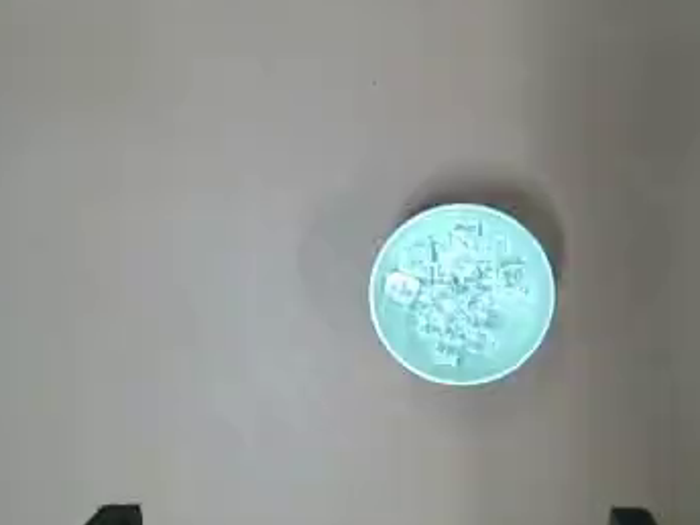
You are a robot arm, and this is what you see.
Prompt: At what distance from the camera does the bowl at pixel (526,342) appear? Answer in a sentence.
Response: The bowl at pixel (526,342) is at a depth of 587 millimeters.

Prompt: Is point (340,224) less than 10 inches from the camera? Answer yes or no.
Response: no

